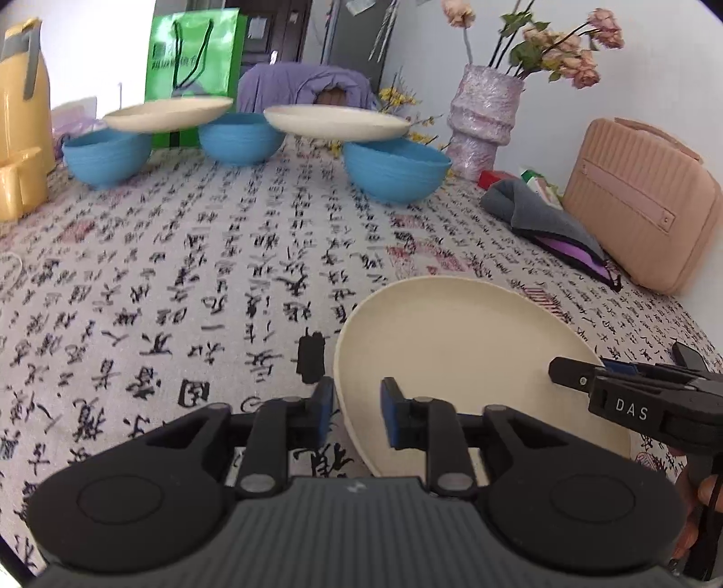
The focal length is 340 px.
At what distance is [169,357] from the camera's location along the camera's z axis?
0.575 ft

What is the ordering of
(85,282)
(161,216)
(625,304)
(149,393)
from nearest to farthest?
1. (149,393)
2. (85,282)
3. (161,216)
4. (625,304)

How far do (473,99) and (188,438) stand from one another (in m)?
0.662

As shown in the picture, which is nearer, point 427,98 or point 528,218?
point 528,218

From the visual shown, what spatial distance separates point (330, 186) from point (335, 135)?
9.7 cm

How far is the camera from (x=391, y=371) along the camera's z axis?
18.7 centimetres

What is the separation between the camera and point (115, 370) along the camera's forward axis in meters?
0.157

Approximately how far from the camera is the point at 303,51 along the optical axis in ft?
11.685

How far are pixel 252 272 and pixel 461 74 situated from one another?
1.565 meters

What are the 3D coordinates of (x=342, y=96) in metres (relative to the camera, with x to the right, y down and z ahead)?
(-0.054, -0.725, 1.038)

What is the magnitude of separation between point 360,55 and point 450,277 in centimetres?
304.9

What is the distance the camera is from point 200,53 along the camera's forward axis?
1.368 feet

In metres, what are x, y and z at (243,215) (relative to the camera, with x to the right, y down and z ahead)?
(-0.117, -0.089, 0.327)

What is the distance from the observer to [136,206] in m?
0.315

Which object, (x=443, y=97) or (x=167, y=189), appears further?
(x=443, y=97)

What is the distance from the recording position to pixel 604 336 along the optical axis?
10.82 inches

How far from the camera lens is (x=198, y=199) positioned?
345 millimetres

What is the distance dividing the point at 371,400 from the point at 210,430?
9.9cm

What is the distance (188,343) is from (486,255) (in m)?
0.306

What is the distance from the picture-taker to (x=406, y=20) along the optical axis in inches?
75.40

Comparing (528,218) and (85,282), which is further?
(528,218)

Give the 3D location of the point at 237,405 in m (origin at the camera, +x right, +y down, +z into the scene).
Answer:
(-0.062, 0.054, 0.163)

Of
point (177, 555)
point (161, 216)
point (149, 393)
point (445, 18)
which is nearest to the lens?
point (177, 555)
